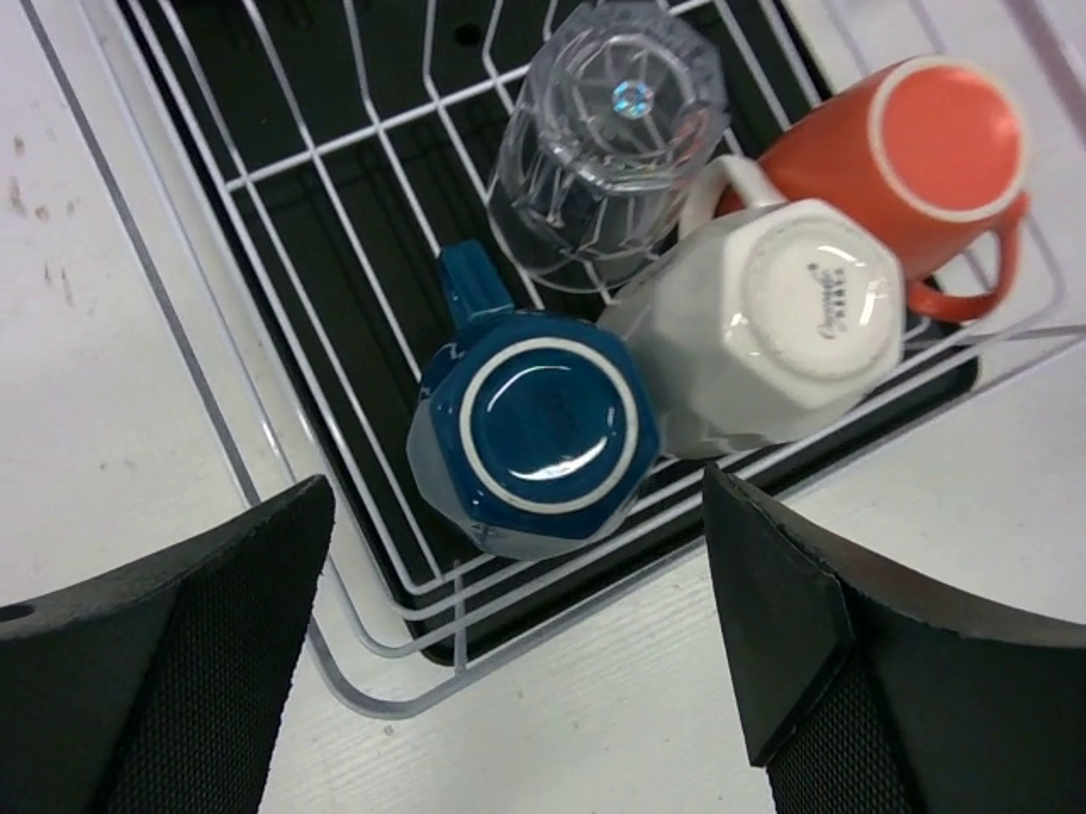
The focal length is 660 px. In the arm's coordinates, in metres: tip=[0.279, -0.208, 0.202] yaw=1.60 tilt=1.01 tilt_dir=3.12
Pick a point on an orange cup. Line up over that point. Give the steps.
Orange cup: pixel (925, 143)
Spot straight below the gripper: (513, 522)
Gap right in the image ≈ 0.130 m
Gap up in the image ≈ 0.119 m
Image right, in the arm's axes = (cos(yaw), sin(yaw)) = (cos(1.60), sin(1.60)) = (-0.029, 1.000)
Image up, in the arm's axes = (-sin(yaw), cos(yaw)) = (-1.000, -0.029)
Move = gap right × image right + gap up × image up = 0.130 × (-0.029, 1.000) + 0.119 × (-1.000, -0.029) = (-0.123, 0.127) m
New position = tip + move = (0.279, -0.208) + (-0.123, 0.127) = (0.156, -0.081) m
Distance to move = √((-0.123)² + 0.127²) = 0.177 m
Lined up before the move (within 0.02 m)? 0.177 ≥ 0.02, so no
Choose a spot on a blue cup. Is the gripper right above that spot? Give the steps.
Blue cup: pixel (537, 426)
Spot straight below the gripper: (513, 522)
Gap right in the image ≈ 0.006 m
Gap up in the image ≈ 0.025 m
Image right, in the arm's axes = (cos(yaw), sin(yaw)) = (cos(1.60), sin(1.60)) = (-0.029, 1.000)
Image up, in the arm's axes = (-sin(yaw), cos(yaw)) = (-1.000, -0.029)
Move = gap right × image right + gap up × image up = 0.006 × (-0.029, 1.000) + 0.025 × (-1.000, -0.029) = (-0.025, 0.005) m
New position = tip + move = (0.279, -0.208) + (-0.025, 0.005) = (0.254, -0.203) m
Distance to move = √((-0.025)² + 0.005²) = 0.025 m
Lined up (within 0.02 m)? 0.025 ≥ 0.02, so no
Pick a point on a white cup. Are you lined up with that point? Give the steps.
White cup: pixel (781, 324)
Spot straight below the gripper: (513, 522)
Gap right in the image ≈ 0.075 m
Gap up in the image ≈ 0.055 m
Image right, in the arm's axes = (cos(yaw), sin(yaw)) = (cos(1.60), sin(1.60)) = (-0.029, 1.000)
Image up, in the arm's axes = (-sin(yaw), cos(yaw)) = (-1.000, -0.029)
Move = gap right × image right + gap up × image up = 0.075 × (-0.029, 1.000) + 0.055 × (-1.000, -0.029) = (-0.057, 0.073) m
New position = tip + move = (0.279, -0.208) + (-0.057, 0.073) = (0.222, -0.135) m
Distance to move = √((-0.057)² + 0.073²) = 0.093 m
Lined up (within 0.02 m)? 0.093 ≥ 0.02, so no
